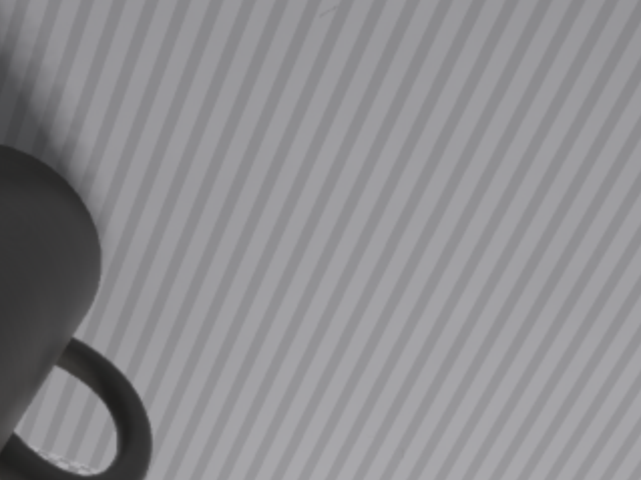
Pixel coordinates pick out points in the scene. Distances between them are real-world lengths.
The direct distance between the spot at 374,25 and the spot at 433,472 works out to 6.1 inches.
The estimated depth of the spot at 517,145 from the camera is 8.9 inches.
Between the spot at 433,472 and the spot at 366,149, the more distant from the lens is the spot at 433,472.
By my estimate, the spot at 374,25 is 8.3 inches from the camera.
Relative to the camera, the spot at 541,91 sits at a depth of 8.7 inches.
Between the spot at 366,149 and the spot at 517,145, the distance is 1.8 inches.
